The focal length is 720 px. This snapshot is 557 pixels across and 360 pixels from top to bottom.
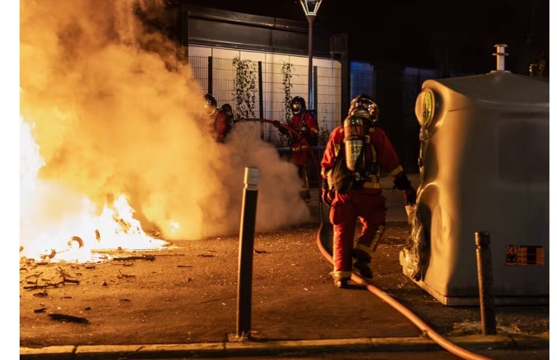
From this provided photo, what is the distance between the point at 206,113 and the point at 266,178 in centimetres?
214

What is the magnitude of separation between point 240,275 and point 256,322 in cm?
70

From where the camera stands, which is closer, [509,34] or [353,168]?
[353,168]

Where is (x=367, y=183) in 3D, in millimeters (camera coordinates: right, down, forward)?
(855, 38, 6863)

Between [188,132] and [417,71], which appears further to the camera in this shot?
[417,71]

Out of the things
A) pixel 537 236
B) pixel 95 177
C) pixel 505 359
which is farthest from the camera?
pixel 95 177

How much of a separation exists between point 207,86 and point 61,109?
291 inches

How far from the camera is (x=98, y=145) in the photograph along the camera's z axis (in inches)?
382

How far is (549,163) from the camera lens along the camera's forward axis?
19.2 feet

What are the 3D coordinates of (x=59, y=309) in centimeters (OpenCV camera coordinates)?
(-188, 111, 614)

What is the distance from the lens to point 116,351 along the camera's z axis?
508cm

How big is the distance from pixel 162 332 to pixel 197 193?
453cm

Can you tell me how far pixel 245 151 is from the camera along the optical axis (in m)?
10.6

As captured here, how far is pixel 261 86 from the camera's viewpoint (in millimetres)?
17625

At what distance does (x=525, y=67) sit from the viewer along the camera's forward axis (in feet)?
56.3

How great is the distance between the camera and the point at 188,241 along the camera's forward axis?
9508 mm

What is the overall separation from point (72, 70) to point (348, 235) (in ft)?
16.6

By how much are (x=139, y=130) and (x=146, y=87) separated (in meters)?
0.69

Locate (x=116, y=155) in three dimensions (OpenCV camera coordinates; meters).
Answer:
(-2.22, -0.33, 9.78)

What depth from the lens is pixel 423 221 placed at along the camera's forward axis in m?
6.60

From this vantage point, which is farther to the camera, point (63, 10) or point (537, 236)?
point (63, 10)

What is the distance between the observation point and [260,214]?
34.2ft

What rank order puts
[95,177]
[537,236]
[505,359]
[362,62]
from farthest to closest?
1. [362,62]
2. [95,177]
3. [537,236]
4. [505,359]
